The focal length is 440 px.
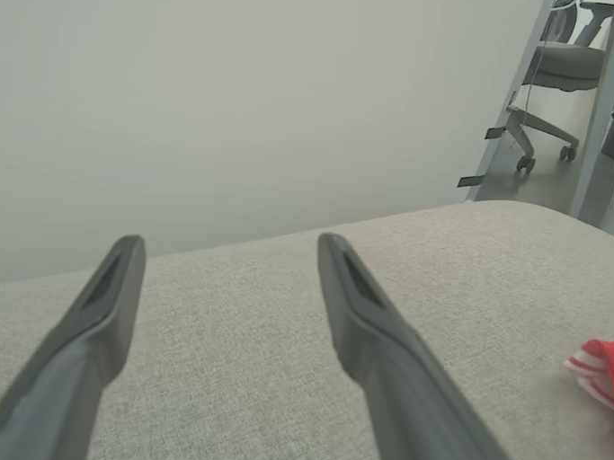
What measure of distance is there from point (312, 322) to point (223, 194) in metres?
0.336

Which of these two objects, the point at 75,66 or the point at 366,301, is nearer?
the point at 366,301

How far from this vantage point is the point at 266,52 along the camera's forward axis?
1.745ft

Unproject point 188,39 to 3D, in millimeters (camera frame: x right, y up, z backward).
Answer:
(-132, 216, -472)

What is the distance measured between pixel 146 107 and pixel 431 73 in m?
0.431

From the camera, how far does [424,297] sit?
0.372 metres

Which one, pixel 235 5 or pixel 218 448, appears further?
pixel 235 5

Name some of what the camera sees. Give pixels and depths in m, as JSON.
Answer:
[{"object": "office chair", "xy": [547, 80], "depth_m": 1.785}, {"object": "plain wall", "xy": [44, 71], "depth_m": 0.408}]

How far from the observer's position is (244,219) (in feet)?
2.135

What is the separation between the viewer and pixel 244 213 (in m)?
0.647

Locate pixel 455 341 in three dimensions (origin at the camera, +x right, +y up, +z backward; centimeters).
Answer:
(9.9, -7.6, -32.8)

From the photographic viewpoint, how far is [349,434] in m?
0.242

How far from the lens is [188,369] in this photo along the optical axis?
10.04 inches

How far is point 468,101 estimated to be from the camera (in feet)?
2.519

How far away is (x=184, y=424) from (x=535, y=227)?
18.50 inches

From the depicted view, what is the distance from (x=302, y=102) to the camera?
599 millimetres

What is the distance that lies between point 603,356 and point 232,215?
1.470 feet

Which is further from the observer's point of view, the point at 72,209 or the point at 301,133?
the point at 301,133
